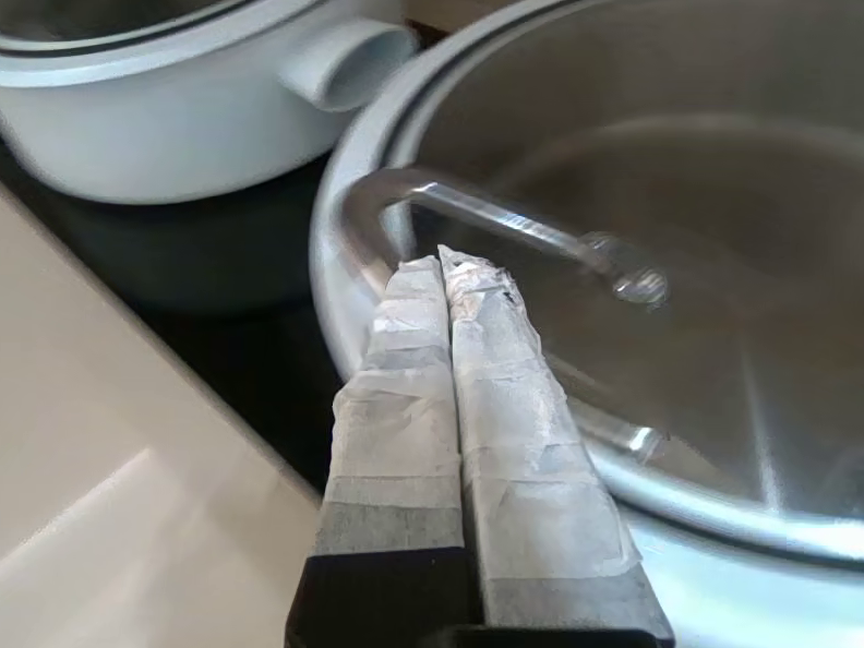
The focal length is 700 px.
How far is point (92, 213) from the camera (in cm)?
49.2
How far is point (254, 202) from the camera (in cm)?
47.4
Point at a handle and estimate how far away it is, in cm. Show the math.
Pixel: (348, 60)
Edge pixels: (309, 102), (384, 23)
Span in the image = sqrt((384 - 309)^2 + (102 - 23)^2) = 109 px
Physical span ≈ 6.6 cm
Distance from the camera = focal length * physical span / span in the image = 700 * 6.6 / 109 = 42.4 cm
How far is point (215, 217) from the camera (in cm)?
47.0
